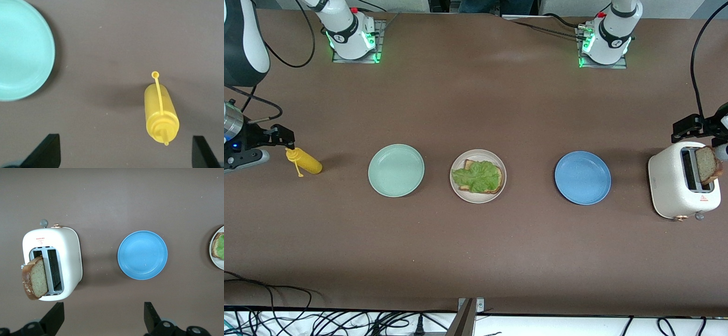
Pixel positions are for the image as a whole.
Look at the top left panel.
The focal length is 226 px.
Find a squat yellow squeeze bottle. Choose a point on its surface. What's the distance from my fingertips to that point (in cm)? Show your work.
Where the fingertips would meet: pixel (128, 140), depth ≈ 16.4 cm
Squat yellow squeeze bottle: pixel (160, 116), depth ≈ 31.7 cm
Ahead = object depth - fingertip depth = 31.7 - 16.4 = 15.3 cm
Right of the fingertips ≈ 3.6 cm
Down from the fingertips ≈ 2.1 cm
Distance = √(ahead² + right² + down²) = √(15.3² + 3.6² + 2.1²) = 15.9 cm
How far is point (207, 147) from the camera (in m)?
0.13
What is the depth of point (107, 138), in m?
0.47
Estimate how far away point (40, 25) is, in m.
0.42
